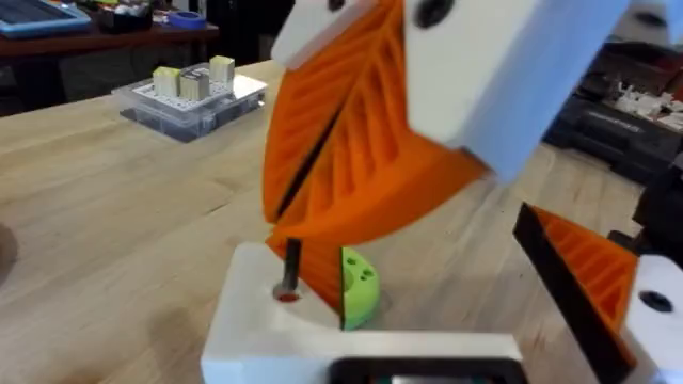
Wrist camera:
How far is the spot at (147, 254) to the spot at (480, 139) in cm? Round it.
35

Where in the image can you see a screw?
(288, 271)

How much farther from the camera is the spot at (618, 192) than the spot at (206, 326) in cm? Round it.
33

